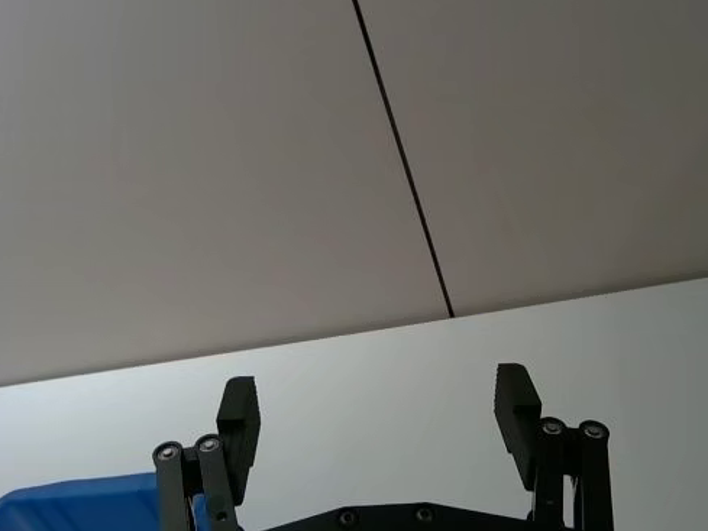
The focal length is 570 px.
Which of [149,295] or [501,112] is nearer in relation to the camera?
[501,112]

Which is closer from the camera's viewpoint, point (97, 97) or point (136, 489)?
point (136, 489)

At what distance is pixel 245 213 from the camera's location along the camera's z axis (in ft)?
1.841

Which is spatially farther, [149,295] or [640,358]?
[149,295]

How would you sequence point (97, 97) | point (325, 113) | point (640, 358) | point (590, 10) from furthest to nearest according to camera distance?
point (97, 97)
point (325, 113)
point (640, 358)
point (590, 10)

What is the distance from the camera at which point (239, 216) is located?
564 mm

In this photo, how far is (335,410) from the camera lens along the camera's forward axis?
50.1 cm

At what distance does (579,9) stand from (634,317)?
25.0 cm

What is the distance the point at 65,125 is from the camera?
0.551 m

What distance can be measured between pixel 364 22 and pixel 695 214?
315 millimetres

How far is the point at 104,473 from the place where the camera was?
529 mm

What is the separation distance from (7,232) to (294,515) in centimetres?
46.5

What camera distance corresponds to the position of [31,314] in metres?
0.695

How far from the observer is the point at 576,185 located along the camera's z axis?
0.476 metres

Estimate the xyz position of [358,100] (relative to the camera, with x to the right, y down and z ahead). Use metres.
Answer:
(0.004, -0.140, 0.479)

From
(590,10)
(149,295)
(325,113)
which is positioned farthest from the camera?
(149,295)

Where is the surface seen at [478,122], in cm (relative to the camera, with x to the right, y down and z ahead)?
(10.3, -11.9, 46.7)

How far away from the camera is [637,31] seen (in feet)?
1.332

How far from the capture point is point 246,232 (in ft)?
1.879

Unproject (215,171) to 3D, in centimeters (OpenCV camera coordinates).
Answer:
(-13.3, -9.0, 54.4)

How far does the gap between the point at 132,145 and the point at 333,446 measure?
33.9 cm

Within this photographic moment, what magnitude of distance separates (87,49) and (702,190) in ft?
1.781

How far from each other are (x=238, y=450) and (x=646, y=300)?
43.9cm
